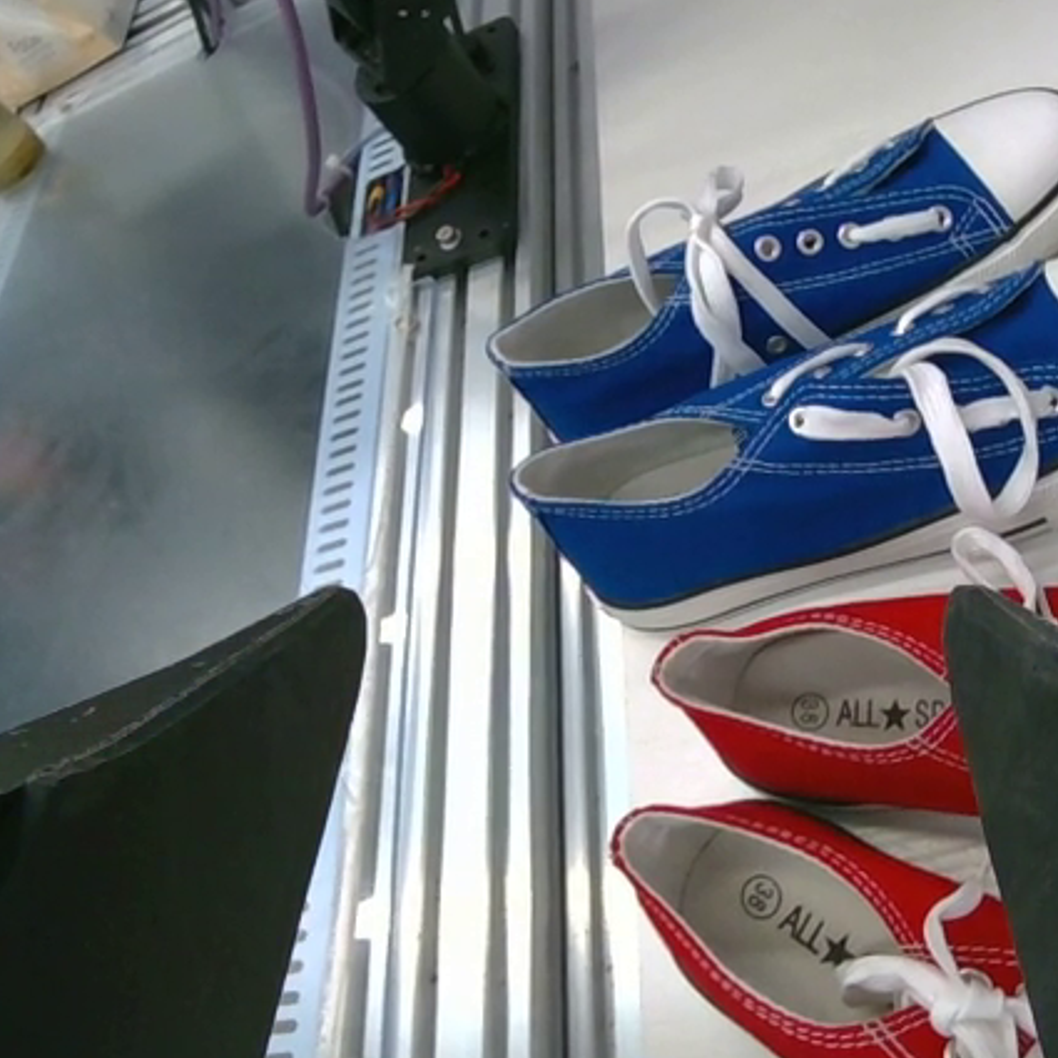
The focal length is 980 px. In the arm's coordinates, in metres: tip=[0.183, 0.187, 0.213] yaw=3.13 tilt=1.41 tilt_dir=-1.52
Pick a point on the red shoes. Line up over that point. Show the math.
Red shoes: at (875, 772)
Spot straight below the gripper: (883, 834)
Offset right in the picture ≈ 0.007 m
Offset up in the picture ≈ 0.008 m
Picture right, in the arm's axes = (cos(yaw), sin(yaw)) = (cos(3.13), sin(3.13)) = (-1.000, 0.012)
Picture up, in the arm's axes = (-sin(yaw), cos(yaw)) = (-0.012, -1.000)
Move = offset right * picture right + offset up * picture up = 0.007 * (-1.000, 0.012) + 0.008 * (-0.012, -1.000) = (-0.007, -0.008) m
Goal = tip + move = (0.183, 0.187) + (-0.007, -0.008) = (0.176, 0.179) m
Distance to move = sqrt((-0.007)^2 + (-0.008)^2) = 0.011 m
Already lined up (within 0.02 m)? 0.011 < 0.02, so yes
